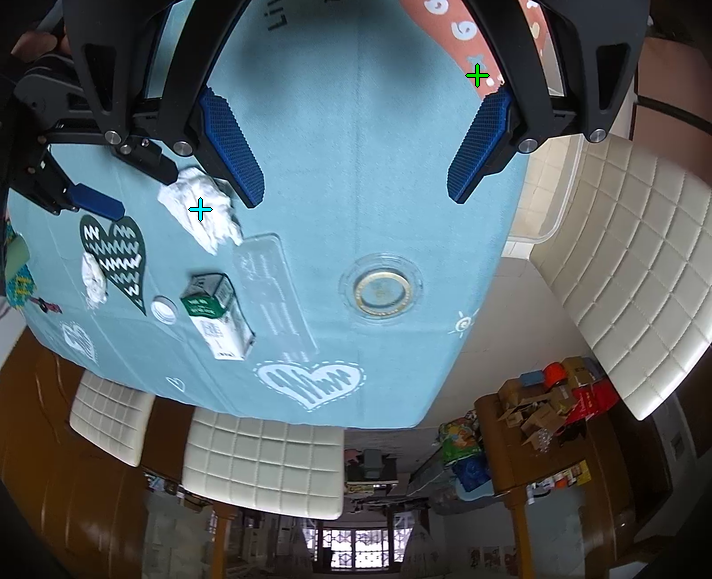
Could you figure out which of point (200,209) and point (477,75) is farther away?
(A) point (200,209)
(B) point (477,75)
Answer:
(A) point (200,209)
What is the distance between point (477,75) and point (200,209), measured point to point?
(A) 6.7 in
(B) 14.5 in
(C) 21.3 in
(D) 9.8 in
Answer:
(D) 9.8 in
